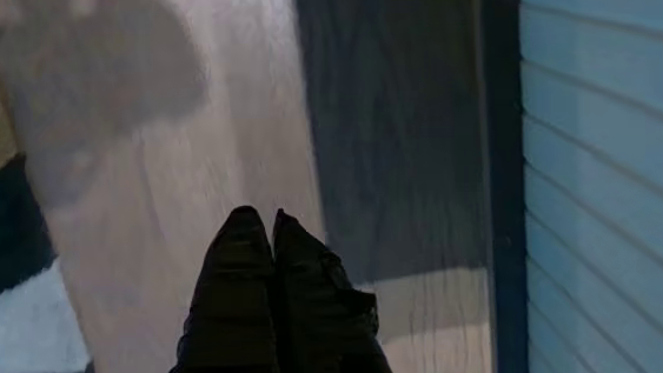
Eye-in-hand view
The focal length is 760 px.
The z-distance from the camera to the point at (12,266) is 57.8 centimetres.
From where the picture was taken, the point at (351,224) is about 62.2 centimetres away.
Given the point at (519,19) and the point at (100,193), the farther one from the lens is the point at (100,193).
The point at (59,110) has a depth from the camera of 55.5 centimetres.
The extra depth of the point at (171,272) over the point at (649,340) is 36.3 centimetres.
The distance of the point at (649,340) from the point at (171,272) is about 42.8 centimetres.
